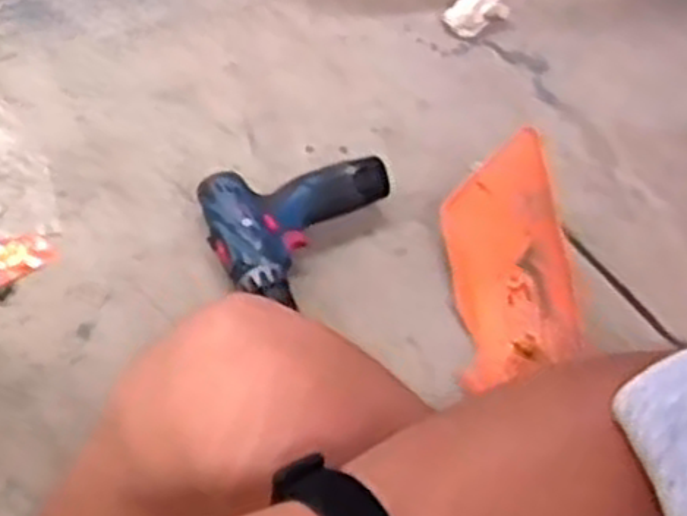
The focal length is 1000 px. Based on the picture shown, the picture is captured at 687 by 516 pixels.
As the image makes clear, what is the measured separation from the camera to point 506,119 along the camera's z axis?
1108mm

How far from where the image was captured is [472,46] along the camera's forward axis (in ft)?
3.833

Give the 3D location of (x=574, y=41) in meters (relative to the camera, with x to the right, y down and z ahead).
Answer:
(0.256, -0.248, 1.209)

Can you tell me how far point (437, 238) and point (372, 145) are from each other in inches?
4.84

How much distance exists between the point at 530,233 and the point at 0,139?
51.6cm

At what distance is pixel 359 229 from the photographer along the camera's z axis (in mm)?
999

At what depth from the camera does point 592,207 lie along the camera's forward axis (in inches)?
42.40

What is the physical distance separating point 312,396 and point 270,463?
35mm

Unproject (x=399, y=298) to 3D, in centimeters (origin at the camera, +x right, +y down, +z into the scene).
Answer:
(4.7, 3.6, 95.9)

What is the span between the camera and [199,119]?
1.023 meters

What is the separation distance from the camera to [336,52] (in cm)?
112.1

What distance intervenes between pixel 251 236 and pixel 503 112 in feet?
1.155

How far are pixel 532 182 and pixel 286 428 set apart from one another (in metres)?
0.661

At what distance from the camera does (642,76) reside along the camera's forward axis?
1212 mm

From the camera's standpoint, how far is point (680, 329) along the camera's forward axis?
99.8 cm

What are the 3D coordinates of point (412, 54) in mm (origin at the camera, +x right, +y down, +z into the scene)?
(72, -227, 1143)

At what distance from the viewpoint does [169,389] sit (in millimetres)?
413

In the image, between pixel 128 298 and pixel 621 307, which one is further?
pixel 621 307

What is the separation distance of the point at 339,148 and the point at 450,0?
0.300m
